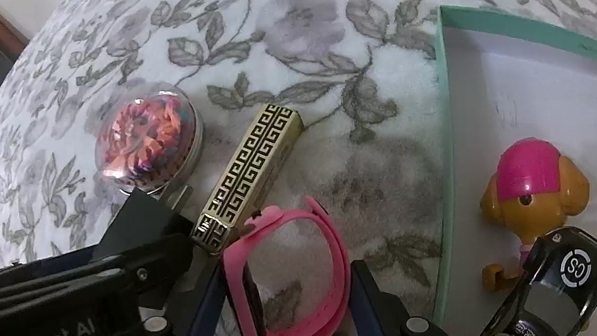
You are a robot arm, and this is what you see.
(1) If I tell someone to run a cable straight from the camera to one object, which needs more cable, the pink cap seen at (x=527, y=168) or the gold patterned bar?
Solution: the gold patterned bar
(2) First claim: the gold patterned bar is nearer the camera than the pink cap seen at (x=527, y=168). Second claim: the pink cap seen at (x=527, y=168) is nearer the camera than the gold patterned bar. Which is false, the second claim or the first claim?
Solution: the first claim
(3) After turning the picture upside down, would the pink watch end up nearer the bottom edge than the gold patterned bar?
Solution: no
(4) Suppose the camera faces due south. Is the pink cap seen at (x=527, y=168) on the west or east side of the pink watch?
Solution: west
